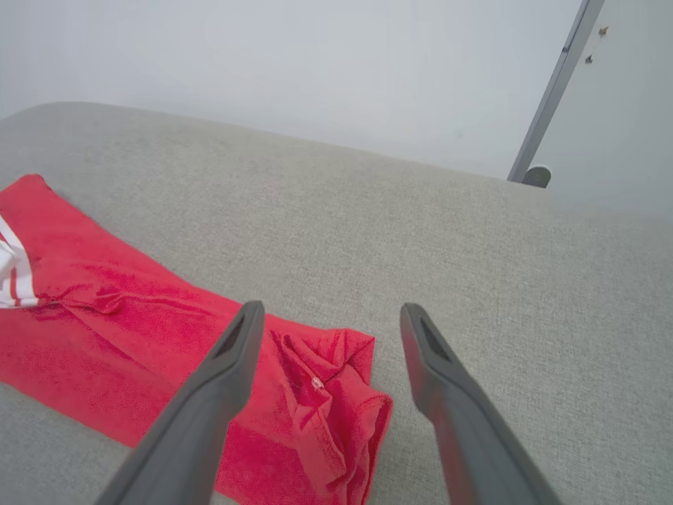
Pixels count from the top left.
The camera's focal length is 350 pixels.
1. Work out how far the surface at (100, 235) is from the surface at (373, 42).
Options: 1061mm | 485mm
485mm
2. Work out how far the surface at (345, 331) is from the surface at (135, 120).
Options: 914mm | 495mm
495mm
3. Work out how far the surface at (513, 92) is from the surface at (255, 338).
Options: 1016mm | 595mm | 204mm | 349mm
595mm
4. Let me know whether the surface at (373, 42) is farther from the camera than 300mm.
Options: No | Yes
Yes
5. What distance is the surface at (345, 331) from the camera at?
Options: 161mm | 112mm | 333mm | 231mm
231mm
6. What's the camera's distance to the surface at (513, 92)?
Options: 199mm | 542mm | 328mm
542mm
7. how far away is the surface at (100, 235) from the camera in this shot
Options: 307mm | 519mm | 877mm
307mm
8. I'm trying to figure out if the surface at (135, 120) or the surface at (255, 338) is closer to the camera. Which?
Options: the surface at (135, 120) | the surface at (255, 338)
the surface at (255, 338)
